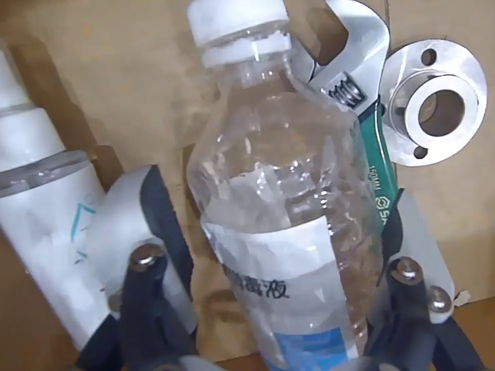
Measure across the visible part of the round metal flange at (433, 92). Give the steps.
True span ≈ 5.6 cm
Endpoints: (428, 40), (440, 161)
Span in pixels = √((440 − 428)² + (161 − 40)²) = 122 px
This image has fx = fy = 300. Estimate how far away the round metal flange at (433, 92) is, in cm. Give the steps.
Distance from the camera = focal length × true span / span in pixels = 300 × 5.6 / 122 = 13.8 cm
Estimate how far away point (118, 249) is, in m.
0.09
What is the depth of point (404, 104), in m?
0.13
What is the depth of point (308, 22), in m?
0.13
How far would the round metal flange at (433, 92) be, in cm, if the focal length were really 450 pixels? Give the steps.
Distance from the camera = focal length × true span / span in pixels = 450 × 5.6 / 122 = 20.7 cm
